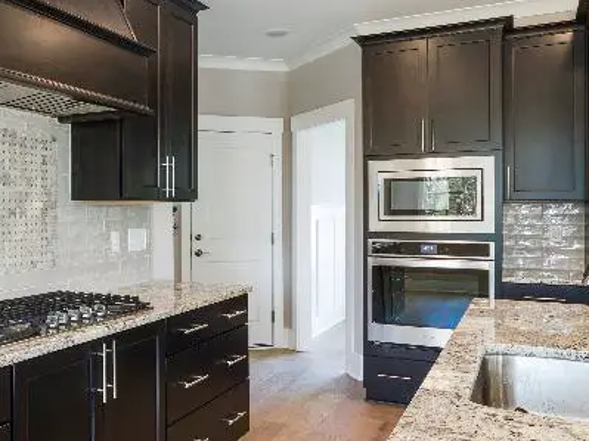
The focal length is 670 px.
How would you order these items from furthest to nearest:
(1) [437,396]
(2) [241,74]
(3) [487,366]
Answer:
(2) [241,74] > (3) [487,366] > (1) [437,396]

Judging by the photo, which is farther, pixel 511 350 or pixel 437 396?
pixel 511 350

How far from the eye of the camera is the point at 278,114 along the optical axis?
6.00m

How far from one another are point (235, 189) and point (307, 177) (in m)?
0.65

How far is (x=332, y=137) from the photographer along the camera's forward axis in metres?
6.95

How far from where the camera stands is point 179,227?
5775 millimetres

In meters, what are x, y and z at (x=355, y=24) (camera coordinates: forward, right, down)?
(4.90, 0.40, -1.38)

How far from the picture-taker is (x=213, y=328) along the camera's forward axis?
3116 mm

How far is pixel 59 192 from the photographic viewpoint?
2.97 meters

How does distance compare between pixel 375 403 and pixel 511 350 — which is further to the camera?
pixel 375 403

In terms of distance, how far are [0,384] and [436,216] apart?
10.4ft

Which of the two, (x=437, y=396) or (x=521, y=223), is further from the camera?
(x=521, y=223)

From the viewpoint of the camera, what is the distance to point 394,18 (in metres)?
4.81

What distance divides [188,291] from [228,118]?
276cm

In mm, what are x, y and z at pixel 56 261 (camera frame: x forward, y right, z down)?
(2951, -1093, 190)

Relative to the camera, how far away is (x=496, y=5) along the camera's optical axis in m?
4.63

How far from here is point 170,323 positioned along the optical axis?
2727mm

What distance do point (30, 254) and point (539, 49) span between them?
10.6 ft

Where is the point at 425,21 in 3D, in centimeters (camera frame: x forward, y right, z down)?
(480, 86, -135)

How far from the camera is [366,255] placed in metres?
4.59

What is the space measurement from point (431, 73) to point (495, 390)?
292cm

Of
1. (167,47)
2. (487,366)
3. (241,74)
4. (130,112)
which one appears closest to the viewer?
(487,366)

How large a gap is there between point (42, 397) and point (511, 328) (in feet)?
4.93
